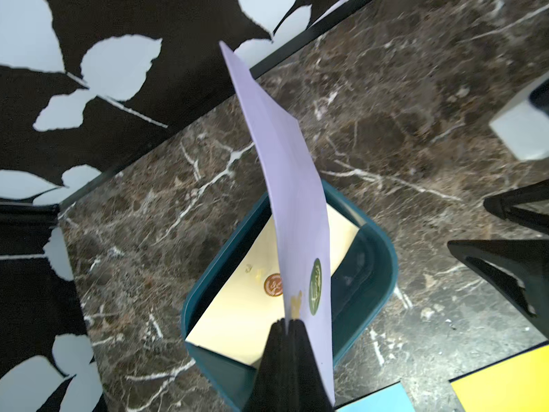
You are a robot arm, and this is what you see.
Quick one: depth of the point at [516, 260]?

11.8cm or so.

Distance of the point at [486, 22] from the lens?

27.4cm, roughly.

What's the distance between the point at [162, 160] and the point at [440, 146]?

That's roughly 40.9cm.

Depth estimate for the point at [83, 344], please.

About 43.9cm.

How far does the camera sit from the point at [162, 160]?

39.3cm or so.

